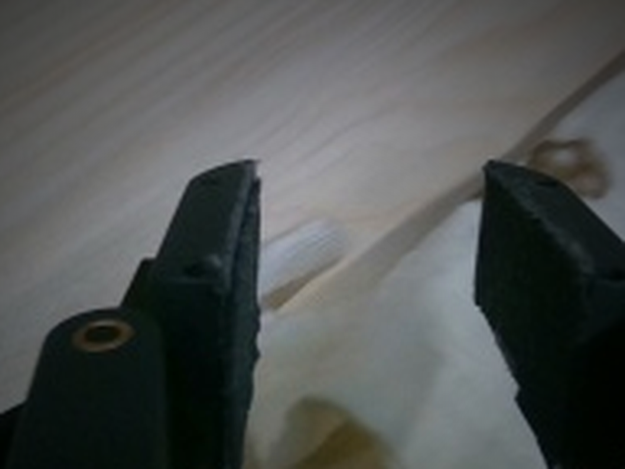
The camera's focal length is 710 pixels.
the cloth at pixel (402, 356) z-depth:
14cm
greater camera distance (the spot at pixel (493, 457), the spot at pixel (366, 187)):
the spot at pixel (366, 187)
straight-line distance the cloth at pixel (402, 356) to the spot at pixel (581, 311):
7cm
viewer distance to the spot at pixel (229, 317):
8cm
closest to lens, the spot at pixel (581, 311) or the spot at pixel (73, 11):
the spot at pixel (581, 311)
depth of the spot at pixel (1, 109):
16cm
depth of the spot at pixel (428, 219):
16cm
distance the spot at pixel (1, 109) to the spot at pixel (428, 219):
10cm
